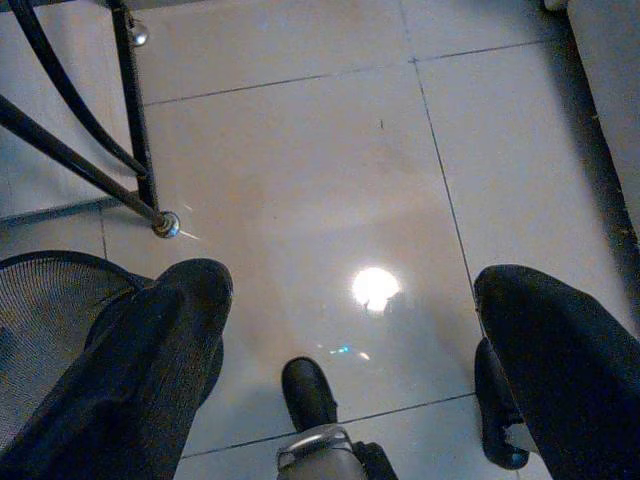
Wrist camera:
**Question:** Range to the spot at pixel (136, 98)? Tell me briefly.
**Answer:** That's 625 millimetres.

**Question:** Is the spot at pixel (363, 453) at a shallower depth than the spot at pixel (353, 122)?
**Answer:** Yep

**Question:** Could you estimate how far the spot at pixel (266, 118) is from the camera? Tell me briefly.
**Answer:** It's 684 millimetres away.

